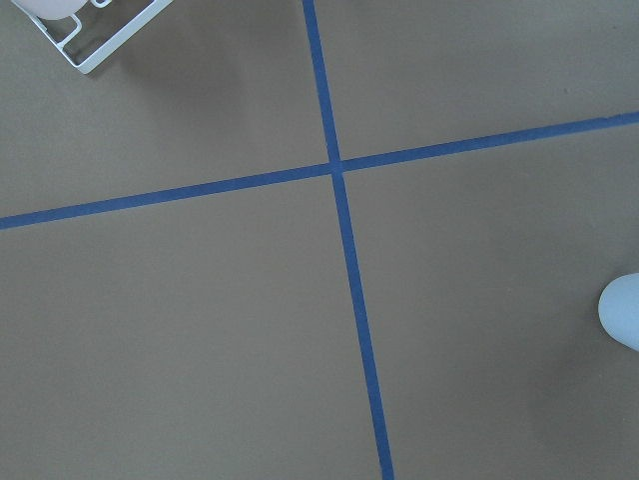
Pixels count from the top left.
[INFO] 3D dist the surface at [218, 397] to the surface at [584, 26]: 447 mm
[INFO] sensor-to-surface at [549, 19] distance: 401 mm
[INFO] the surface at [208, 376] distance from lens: 392 mm
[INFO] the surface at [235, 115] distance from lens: 404 mm
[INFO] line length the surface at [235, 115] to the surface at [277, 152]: 49 mm
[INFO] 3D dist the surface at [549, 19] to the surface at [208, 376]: 424 mm
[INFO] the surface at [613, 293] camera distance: 362 mm
